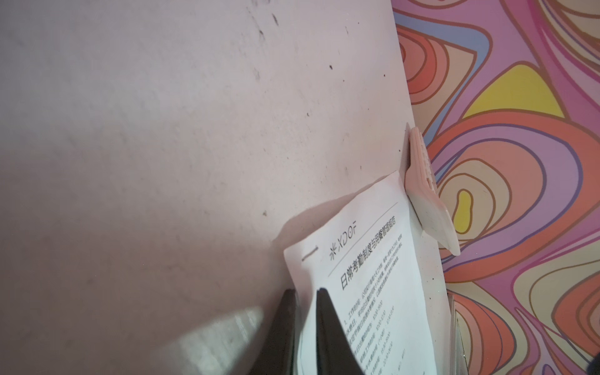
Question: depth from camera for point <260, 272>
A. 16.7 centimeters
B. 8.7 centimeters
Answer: B

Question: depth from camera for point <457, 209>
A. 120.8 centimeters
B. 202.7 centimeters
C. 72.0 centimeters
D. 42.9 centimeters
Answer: D

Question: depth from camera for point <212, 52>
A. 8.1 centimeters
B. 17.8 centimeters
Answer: A

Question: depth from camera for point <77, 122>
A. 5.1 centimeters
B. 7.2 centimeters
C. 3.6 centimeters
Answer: A

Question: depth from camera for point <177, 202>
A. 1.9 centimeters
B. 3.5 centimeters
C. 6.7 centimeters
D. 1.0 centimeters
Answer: C

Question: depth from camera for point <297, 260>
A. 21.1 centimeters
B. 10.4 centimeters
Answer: B

